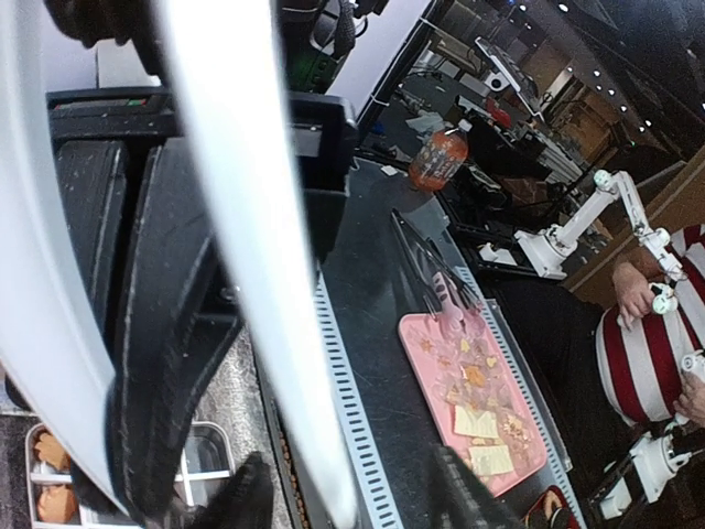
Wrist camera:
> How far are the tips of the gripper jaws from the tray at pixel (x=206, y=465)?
roughly 282mm
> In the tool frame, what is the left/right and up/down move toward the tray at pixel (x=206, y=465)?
131mm to the left, 207mm down
